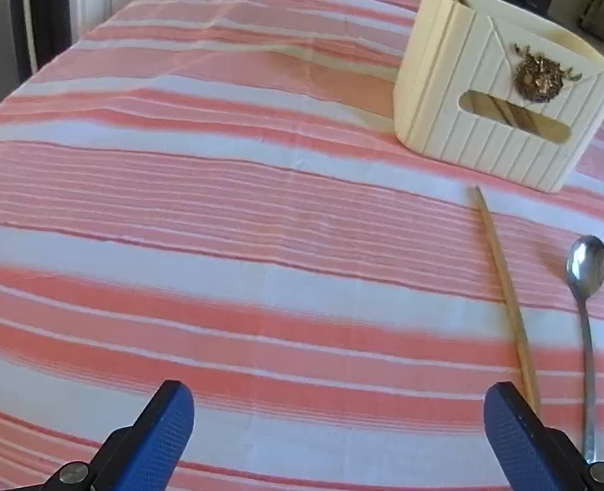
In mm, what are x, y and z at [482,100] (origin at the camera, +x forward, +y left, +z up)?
(267, -126, 106)

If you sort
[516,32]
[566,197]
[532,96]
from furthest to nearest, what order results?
[566,197] > [532,96] > [516,32]

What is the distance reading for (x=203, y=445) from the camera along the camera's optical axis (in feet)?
0.481

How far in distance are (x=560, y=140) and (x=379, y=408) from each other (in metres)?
0.247

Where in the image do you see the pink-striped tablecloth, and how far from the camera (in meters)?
(203, 247), 0.216 meters

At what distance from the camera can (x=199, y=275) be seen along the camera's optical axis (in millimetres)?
204

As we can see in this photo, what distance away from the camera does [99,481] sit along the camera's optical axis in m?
0.066

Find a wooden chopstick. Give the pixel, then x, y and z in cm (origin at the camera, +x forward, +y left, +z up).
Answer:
[509,293], at (22.0, -11.9, -2.7)

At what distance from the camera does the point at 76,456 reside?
5.23 inches

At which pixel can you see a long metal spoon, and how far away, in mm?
(584, 312), 220 mm

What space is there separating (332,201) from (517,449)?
192 mm

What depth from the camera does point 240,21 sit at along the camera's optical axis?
46.7 cm

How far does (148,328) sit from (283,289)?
6.8cm

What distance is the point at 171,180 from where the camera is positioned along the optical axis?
24.8cm

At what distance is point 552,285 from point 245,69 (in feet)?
1.023

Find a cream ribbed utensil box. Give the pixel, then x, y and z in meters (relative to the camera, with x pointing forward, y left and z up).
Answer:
(501,96), at (0.259, -0.138, 0.108)

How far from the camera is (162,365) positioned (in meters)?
0.168

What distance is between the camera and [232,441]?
0.491 feet

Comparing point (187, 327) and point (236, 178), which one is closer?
point (187, 327)

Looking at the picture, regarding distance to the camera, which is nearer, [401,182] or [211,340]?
[211,340]

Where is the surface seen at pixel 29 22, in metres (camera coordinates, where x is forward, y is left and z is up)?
(0.601, 0.536, 0.438)
